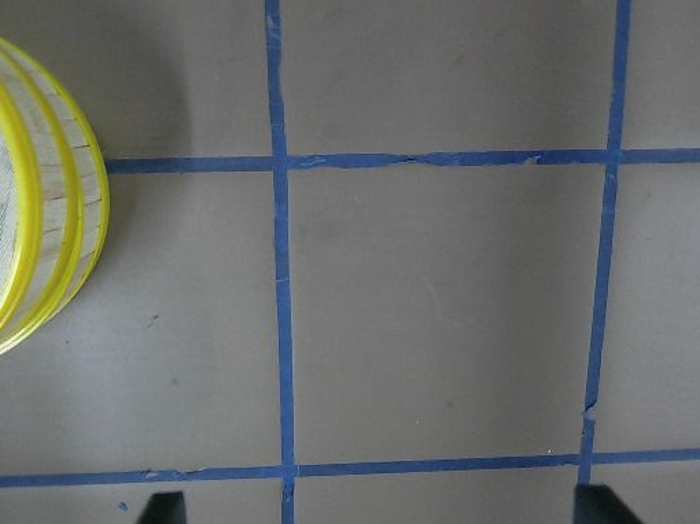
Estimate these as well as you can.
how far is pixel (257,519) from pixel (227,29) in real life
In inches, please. I'd say 14.5 inches.
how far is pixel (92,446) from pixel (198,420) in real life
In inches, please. I'd say 3.3 inches.
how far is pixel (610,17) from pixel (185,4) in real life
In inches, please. I'd say 11.3 inches.
